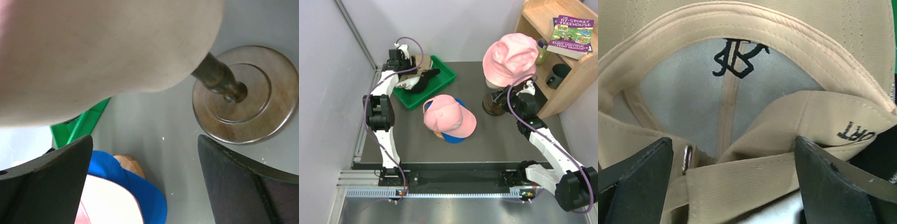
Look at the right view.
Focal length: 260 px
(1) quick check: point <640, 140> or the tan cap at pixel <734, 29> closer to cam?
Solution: Point <640, 140>, by the look of it.
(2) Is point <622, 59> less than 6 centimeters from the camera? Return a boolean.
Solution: False
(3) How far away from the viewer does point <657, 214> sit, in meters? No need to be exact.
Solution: 0.12 meters or so.
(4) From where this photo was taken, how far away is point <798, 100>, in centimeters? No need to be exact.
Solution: The camera is 16 centimeters from point <798, 100>.
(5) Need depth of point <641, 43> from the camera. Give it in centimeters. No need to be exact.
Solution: Close to 14 centimeters.
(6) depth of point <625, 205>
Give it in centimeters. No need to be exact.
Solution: It's roughly 9 centimeters from the lens.
